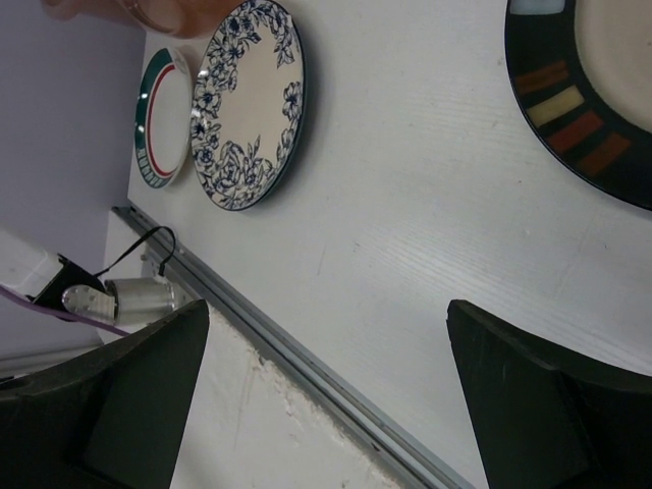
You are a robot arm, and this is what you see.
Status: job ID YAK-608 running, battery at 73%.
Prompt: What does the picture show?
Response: A gripper's two dark fingers reach over a white surface with several patterned dishes, beside a metal rail along the surface's edge.

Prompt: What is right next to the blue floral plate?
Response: A smaller white dish with a green and red rim.

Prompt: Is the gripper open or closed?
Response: Open.

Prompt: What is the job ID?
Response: The job ID is YAK-608.

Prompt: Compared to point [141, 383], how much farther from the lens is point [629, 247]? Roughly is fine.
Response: 11cm

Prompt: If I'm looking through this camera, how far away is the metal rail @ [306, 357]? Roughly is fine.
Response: 38cm

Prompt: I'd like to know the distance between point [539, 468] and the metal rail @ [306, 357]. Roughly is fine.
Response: 31cm

